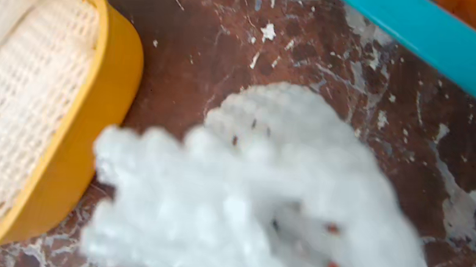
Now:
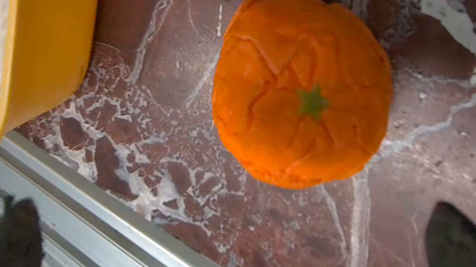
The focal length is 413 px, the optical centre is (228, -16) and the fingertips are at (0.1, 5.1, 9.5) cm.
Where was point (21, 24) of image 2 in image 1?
[57, 152]
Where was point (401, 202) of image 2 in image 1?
out of view
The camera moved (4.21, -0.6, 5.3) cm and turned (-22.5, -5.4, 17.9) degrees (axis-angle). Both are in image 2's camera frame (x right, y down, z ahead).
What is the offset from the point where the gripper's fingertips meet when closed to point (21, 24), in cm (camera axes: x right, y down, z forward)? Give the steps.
In image 1: (57, 152)
Lens distortion: small
Corrected for the turn = (57, 152) rotated by (22.5, 5.4, -17.9) degrees = (143, 14)
Disparity in x = 143 − 21 = 122 px
Pixels from centre = 143 − 228 = -85 px
Depth = (focal length × move right − pixels from centre × move ahead) ÷ disparity = (413 × 4.21 − (-85) × 5.3) ÷ 122 = (1738.73 − (-450.5)) ÷ 122 = 2189.23 ÷ 122 = 17.9 cm
Right of the camera = (x − centre x) × depth ÷ focal length = (21 − 228) × 17.9 ÷ 413 = -9.0 cm
Down from the camera = (y − centre y) × depth ÷ focal length = (24 − (-16)) × 17.9 ÷ 413 = 1.7 cm
Offset = (right, down, depth) − fingertips = (-9.0, 1.7, 17.9) − (0.1, 5.1, 9.5) = (-9.1, -3.4, 8.4) cm
Between the fingers? no
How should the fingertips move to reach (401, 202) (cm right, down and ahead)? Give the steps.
In image 1: out of view, so can't triangulate
Depth ≈ 17.2 cm
Right of the camera ≈ 7.2 cm
Down from the camera ≈ 8.5 cm
Offset = (right, down, depth) − fingertips = (7.2, 8.5, 17.2) − (0.1, 5.1, 9.5) = (7.1, 3.4, 7.7) cm
Between the fingers? no
